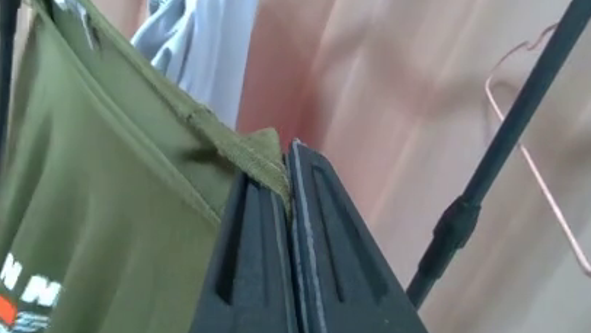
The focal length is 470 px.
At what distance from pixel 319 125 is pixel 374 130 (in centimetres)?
8.9

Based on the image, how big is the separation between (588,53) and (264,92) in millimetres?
444

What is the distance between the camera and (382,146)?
2.411ft

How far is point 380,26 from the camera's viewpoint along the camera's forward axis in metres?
0.687

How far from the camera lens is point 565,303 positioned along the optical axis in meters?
0.699

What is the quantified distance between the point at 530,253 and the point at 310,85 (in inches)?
15.88

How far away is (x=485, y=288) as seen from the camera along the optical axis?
733mm

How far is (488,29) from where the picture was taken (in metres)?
0.636

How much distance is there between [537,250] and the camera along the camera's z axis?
2.266 feet

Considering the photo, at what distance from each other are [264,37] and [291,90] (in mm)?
97

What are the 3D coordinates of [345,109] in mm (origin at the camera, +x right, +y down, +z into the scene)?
(75, -87, 741)

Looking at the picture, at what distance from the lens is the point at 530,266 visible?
701mm

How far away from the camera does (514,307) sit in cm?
72.7

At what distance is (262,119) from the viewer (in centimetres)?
81.1

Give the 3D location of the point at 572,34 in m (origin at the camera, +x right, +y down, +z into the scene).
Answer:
(0.229, -0.110, 0.413)

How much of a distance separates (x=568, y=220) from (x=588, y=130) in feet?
0.420

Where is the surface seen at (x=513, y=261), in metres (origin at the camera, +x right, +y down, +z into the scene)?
(0.312, 0.138, 0.706)

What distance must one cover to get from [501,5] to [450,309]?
0.453m
